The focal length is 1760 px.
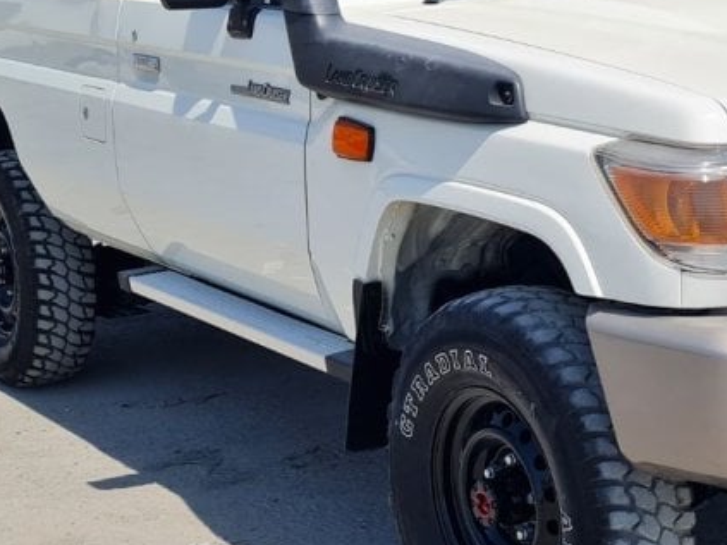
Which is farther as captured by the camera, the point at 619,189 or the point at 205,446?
the point at 205,446

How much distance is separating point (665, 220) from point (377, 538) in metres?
1.86

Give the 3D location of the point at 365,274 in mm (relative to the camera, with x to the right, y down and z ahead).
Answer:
(6, 4, 4352)

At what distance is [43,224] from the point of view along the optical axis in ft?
20.8

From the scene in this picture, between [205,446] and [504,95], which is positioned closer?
[504,95]

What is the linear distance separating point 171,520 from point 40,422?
1.23m

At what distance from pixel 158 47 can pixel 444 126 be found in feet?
4.72

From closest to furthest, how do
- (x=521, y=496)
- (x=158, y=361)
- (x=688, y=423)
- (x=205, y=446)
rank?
(x=688, y=423) → (x=521, y=496) → (x=205, y=446) → (x=158, y=361)

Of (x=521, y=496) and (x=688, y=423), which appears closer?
(x=688, y=423)

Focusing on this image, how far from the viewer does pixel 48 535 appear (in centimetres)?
521

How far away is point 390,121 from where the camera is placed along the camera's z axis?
420cm

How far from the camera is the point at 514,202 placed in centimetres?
379

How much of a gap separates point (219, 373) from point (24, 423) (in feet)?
2.67

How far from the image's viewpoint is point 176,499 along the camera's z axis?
546 centimetres

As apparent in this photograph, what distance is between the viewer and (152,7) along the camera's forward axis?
5.25m

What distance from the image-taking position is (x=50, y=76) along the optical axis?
5.97 meters

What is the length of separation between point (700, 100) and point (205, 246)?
6.94 feet

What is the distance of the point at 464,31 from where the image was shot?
4.17m

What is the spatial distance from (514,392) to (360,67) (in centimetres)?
93

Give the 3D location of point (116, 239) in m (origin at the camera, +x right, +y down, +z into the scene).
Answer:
(-0.78, -0.11, 5.81)

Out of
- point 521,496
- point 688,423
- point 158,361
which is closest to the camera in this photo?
point 688,423

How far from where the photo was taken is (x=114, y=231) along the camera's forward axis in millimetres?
5777

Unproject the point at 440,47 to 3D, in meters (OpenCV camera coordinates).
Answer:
(0.18, -0.52, 4.05)
